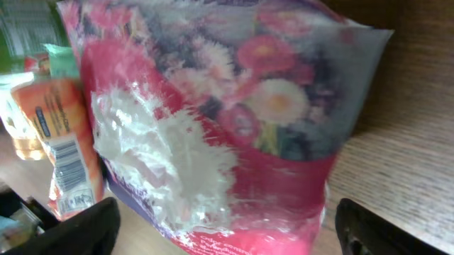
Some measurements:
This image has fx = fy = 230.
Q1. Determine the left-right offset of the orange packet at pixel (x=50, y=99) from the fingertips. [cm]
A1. Looks like 8.4 centimeters to the left.

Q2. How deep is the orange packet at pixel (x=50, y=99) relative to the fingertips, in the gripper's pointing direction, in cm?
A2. Roughly 3.2 centimeters.

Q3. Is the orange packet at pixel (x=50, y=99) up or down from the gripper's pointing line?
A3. Move up.

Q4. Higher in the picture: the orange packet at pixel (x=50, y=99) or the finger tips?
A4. In the picture, the orange packet at pixel (x=50, y=99) appears higher than the finger tips.

